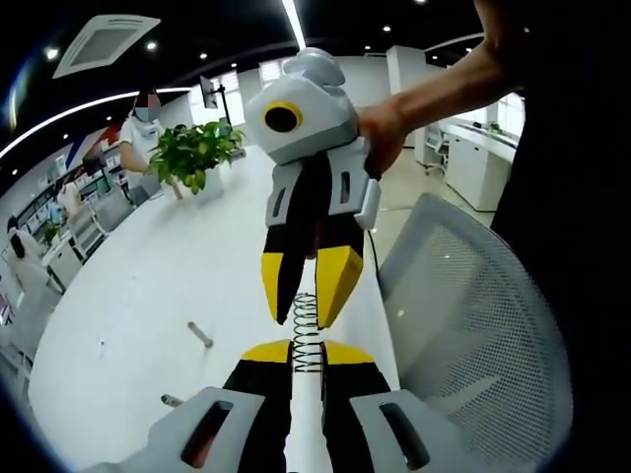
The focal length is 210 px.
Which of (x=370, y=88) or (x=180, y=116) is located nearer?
(x=370, y=88)

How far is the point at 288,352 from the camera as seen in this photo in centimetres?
9.1

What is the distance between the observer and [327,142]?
0.456 ft

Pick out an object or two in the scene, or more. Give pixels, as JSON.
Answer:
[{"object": "spring", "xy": [308, 330]}]

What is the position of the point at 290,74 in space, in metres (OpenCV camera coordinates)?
(-0.013, -0.116, 0.105)

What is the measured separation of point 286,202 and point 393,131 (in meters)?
0.137

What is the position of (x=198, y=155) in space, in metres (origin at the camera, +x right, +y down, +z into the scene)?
(-0.378, -0.309, 0.587)

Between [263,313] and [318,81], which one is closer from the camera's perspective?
[318,81]

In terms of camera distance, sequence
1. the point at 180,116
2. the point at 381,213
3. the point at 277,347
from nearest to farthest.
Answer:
the point at 277,347 < the point at 381,213 < the point at 180,116

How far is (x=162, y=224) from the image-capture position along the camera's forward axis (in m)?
0.656

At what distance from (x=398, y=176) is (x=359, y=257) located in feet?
9.742

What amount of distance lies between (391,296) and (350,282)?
0.247 meters

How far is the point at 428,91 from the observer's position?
16.2 cm

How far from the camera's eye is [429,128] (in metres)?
2.296

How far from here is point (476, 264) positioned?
190mm

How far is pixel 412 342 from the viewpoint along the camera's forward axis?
0.260 m

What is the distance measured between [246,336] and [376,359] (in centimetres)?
18.7

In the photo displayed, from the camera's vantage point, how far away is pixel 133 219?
796mm
